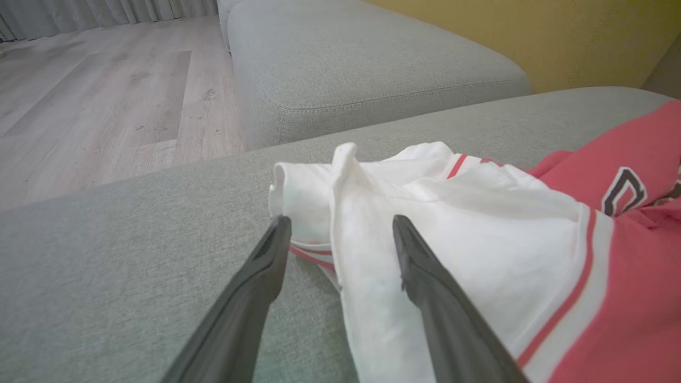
<question>Compute the depth of the surface at [179, 180] in camera coordinates.</question>
<answer>about 203 mm</answer>
<question>Depth estimate for the surface at [435, 219], please.</question>
<answer>about 126 mm</answer>
<question>Say the depth of the surface at [94, 161].</question>
<answer>about 835 mm</answer>
<question>In the actual world, the surface at [435, 219] is how far from the surface at [554, 211]?</question>
<answer>about 57 mm</answer>
<question>Could you check which is nearer to the camera, the surface at [496, 40] or the surface at [149, 306]?</question>
<answer>the surface at [149, 306]</answer>
